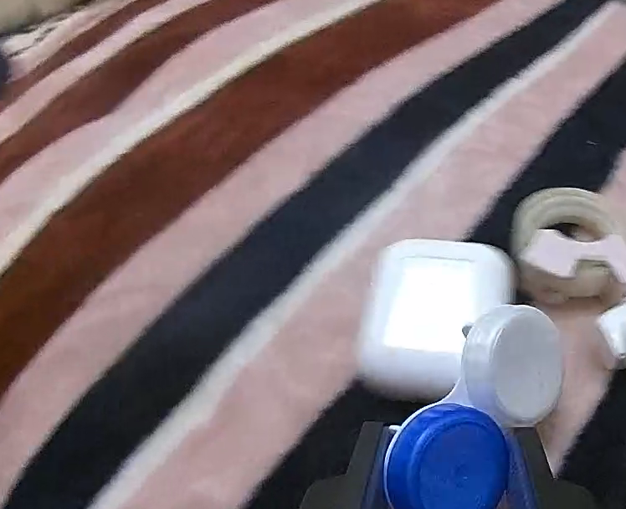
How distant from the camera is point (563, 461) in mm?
115

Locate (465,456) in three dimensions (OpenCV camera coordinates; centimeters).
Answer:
(3.1, 4.2, 9.8)

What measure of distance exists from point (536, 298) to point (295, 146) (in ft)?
0.411

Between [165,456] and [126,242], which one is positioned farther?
[126,242]

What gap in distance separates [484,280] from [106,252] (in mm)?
152

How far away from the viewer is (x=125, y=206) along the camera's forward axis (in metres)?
0.225

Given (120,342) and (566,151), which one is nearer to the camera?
(120,342)

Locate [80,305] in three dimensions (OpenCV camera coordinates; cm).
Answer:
(-9.3, 1.7, 19.0)

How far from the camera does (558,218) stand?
6.51 inches

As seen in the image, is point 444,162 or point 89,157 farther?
point 89,157

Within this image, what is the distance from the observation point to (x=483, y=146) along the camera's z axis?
0.669 ft

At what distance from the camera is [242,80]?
0.281 meters

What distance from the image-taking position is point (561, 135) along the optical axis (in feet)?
0.663

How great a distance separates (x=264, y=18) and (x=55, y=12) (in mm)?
394

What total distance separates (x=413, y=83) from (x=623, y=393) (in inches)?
7.17

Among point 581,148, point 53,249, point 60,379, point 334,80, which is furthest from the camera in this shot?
point 334,80

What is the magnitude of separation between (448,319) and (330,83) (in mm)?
167

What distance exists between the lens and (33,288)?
8.05 inches

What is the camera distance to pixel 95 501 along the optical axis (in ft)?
0.447

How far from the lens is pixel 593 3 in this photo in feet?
1.014

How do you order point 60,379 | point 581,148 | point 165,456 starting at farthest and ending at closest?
point 581,148
point 60,379
point 165,456

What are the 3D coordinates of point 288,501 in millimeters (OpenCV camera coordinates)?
(-9, 65, 127)

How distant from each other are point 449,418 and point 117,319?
130 millimetres
